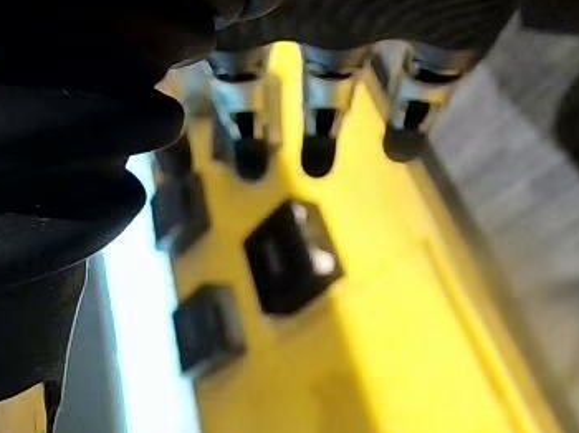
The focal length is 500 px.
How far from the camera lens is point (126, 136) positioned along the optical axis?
2.29 inches

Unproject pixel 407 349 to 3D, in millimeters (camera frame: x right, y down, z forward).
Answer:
(110, 124, 462)

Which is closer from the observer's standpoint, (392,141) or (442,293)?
(392,141)

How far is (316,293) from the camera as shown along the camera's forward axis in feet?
1.77

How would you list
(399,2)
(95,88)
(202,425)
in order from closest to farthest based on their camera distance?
(95,88), (399,2), (202,425)

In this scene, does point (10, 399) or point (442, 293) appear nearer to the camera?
point (10, 399)

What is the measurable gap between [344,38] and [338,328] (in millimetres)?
459

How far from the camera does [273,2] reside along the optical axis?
0.06 metres

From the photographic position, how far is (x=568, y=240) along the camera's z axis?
564mm

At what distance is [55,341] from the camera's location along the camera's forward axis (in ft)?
0.22

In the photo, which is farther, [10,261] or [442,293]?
[442,293]

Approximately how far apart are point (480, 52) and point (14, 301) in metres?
0.09

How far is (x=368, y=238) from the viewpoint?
1.663 feet

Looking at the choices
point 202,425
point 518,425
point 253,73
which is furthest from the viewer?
point 202,425

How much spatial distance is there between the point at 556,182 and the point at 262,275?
0.35 m

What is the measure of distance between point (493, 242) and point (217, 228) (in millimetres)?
349

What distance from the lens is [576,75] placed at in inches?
22.88

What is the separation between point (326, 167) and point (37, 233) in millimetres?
110

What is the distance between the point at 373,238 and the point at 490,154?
0.771 feet

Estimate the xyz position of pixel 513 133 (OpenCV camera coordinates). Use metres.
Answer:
(0.270, -0.099, 0.622)

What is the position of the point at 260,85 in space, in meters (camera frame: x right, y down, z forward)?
(-0.007, -0.032, 0.122)

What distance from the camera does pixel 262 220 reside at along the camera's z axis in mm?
609

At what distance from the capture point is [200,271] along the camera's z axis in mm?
692
